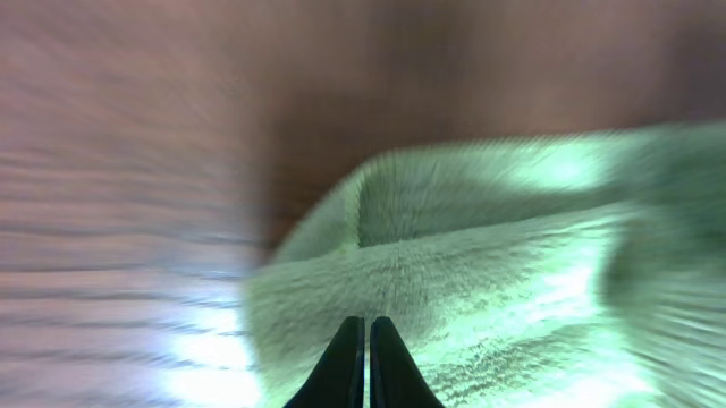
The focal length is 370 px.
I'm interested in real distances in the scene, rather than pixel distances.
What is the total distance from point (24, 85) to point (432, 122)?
137mm

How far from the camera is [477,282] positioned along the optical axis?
0.134 metres

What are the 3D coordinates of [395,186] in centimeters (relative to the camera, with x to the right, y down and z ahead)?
(1.0, -0.7, 13.1)

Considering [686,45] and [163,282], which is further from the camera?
[686,45]

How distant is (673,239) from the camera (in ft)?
0.476

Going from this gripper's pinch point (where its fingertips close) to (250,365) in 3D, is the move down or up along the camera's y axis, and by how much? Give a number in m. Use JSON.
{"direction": "down", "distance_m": 0.025}

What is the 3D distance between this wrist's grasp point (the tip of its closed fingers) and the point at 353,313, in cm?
3.4

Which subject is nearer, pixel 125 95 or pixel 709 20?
pixel 125 95

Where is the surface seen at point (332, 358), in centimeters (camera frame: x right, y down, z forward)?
(-0.6, 2.9, 6.9)

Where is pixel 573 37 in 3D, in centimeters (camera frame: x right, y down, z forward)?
(8.1, -6.5, 14.2)

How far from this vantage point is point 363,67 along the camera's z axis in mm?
132

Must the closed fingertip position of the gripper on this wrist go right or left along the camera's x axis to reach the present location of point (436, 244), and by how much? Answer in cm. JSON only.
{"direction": "right", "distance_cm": 2.6}

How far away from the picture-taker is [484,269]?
0.134 m

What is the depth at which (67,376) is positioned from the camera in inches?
4.95

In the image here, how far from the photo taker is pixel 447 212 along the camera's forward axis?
0.133m

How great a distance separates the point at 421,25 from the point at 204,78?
79 mm

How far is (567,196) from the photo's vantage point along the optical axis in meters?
0.139

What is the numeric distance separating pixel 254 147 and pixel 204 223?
32mm

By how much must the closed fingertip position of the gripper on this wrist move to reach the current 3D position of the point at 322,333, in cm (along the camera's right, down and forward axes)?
(-1.4, 1.1, 3.3)

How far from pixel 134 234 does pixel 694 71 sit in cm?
22.5

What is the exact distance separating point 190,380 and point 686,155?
0.695 feet

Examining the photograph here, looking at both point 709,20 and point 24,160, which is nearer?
point 24,160

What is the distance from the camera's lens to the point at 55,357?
0.125 metres

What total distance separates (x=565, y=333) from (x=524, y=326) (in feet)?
0.060

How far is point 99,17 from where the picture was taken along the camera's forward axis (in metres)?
0.120
